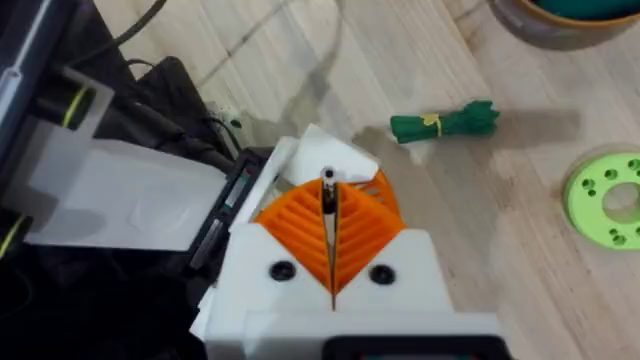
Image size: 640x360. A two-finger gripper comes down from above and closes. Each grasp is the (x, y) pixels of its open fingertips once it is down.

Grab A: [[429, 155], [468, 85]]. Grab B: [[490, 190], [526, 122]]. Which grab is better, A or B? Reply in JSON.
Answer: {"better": "A", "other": "misses"}

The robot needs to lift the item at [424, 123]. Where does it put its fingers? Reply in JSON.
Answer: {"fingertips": [[439, 102], [445, 146]]}

